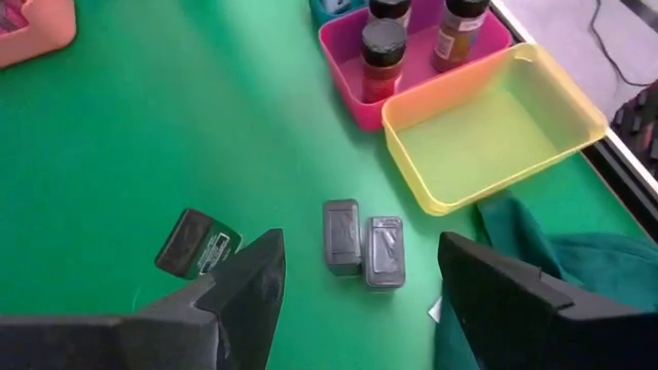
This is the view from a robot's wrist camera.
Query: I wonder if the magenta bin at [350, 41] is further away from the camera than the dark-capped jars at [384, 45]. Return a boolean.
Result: True
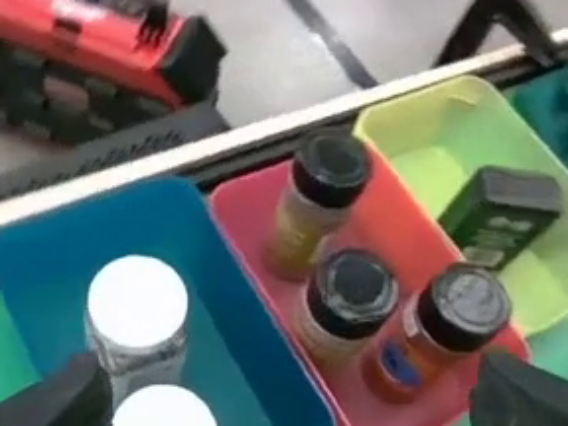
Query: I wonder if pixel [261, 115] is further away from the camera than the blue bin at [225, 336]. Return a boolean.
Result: True
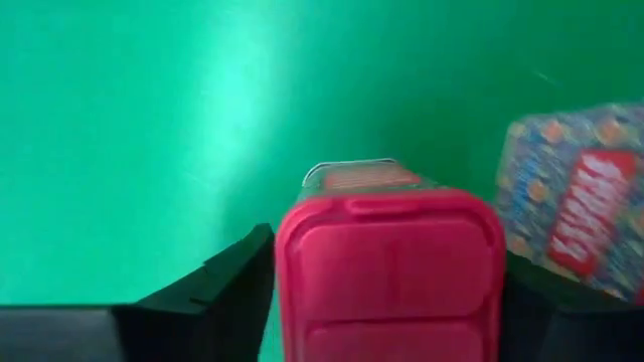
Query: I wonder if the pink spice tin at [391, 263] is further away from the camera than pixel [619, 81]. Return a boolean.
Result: False
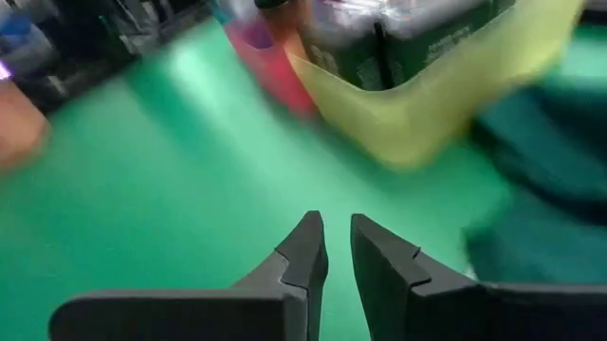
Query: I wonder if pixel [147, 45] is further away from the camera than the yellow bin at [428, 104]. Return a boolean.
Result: True
